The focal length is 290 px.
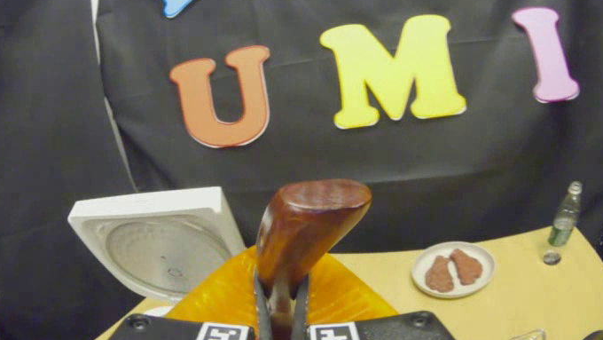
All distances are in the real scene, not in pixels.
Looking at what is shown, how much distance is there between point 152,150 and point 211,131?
0.206 m

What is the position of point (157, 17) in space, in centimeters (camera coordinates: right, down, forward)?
(-45.3, -53.7, 69.2)

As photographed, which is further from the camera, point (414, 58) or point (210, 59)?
point (210, 59)

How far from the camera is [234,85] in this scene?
74.1 cm

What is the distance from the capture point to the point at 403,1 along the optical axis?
59.1 centimetres

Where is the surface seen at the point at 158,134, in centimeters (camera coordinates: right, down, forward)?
(-43.8, -11.4, 78.9)

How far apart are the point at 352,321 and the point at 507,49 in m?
0.834

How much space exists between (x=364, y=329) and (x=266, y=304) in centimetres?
4.1

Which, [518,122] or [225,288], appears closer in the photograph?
[225,288]

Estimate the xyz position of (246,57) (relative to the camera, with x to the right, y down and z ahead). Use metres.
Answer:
(-0.148, -0.345, 0.708)

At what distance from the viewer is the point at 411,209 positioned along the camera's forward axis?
0.751 metres

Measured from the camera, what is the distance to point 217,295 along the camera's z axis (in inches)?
3.95

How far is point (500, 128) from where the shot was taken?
2.046 feet

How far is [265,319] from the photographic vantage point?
3.41 inches

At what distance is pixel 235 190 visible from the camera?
84.0 centimetres

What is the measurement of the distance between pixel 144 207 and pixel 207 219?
2.90 inches

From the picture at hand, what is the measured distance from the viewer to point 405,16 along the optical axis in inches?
23.81

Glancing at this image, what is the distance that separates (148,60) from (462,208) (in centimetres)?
105.9

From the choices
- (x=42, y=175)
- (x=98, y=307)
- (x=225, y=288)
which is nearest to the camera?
(x=225, y=288)

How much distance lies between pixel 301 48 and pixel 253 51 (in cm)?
13.5

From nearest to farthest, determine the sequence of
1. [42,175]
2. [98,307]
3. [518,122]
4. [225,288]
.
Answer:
[225,288], [518,122], [42,175], [98,307]

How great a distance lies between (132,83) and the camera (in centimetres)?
73.3

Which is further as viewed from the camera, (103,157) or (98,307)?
(98,307)
